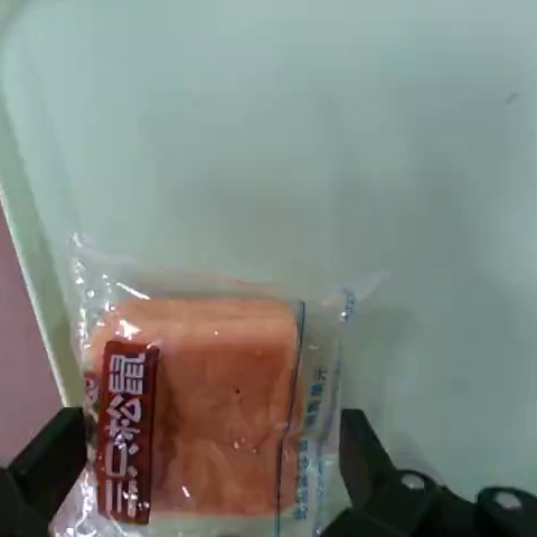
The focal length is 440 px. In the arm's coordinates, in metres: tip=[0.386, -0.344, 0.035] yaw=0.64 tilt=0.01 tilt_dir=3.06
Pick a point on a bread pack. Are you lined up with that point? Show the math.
Bread pack: at (203, 414)
Where the gripper would land: (215, 415)
Gap right in the picture ≈ -0.004 m
Gap up in the picture ≈ 0.005 m
Picture right, in the arm's axes = (cos(yaw), sin(yaw)) = (cos(0.64), sin(0.64)) = (0.802, 0.597)
Picture up, in the arm's axes = (-sin(yaw), cos(yaw)) = (-0.597, 0.802)
Move = gap right * picture right + gap up * picture up = -0.004 * (0.802, 0.597) + 0.005 * (-0.597, 0.802) = (-0.006, 0.002) m
Target = tip + move = (0.386, -0.344) + (-0.006, 0.002) = (0.380, -0.342) m
Length of the move = sqrt((-0.006)^2 + 0.002^2) = 0.006 m
Lined up (within 0.02 m)? 0.006 < 0.02, so yes
